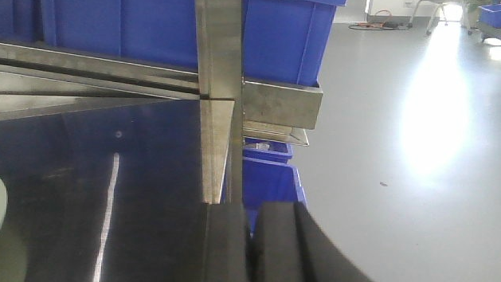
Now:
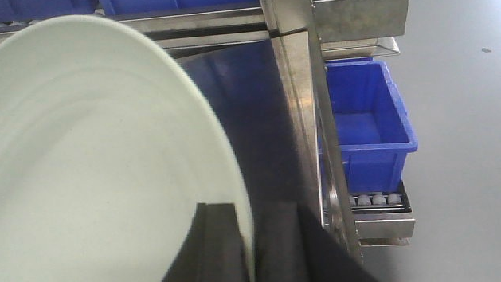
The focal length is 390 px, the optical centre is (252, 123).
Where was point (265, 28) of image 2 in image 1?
[198, 92]
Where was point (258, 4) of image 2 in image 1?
[196, 70]
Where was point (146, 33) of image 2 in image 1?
[82, 70]
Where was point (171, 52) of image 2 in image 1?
[102, 90]
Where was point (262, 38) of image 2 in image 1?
[192, 98]
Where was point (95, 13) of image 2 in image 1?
[35, 43]
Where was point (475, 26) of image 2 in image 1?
[377, 163]
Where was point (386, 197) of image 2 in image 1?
out of view
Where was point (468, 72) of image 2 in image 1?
[367, 200]
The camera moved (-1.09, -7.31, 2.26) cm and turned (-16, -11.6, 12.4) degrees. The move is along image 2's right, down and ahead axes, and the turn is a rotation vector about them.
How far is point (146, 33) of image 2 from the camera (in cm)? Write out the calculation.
In image 1: (82, 70)
Lens distortion: small
Corrected for the turn = (82, 70) rotated by (16, 11.6, -12.4) degrees = (143, -9)
Parallax in y = -9 - 33 = -42 px
Pixels from centre = -9 - 123 = -132 px
Depth = (focal length · move down - pixels from centre · move ahead) / parallax = (390 · (-7.31) - (-132) · 2.26) / (-42) = (-2850.9 - (-298.32)) / (-42) = -2552.58 / (-42) = 60.8 cm
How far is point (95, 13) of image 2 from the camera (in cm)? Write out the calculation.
In image 1: (35, 43)
Lens distortion: small
Corrected for the turn = (35, 43) rotated by (16, 11.6, -12.4) degrees = (93, -24)
Parallax in y = -24 - 13 = -37 px
Pixels from centre = -24 - 123 = -147 px
Depth = (focal length · move down - pixels from centre · move ahead) / parallax = (390 · (-7.31) - (-147) · 2.26) / (-37) = (-2850.9 - (-332.22)) / (-37) = -2518.68 / (-37) = 68.1 cm
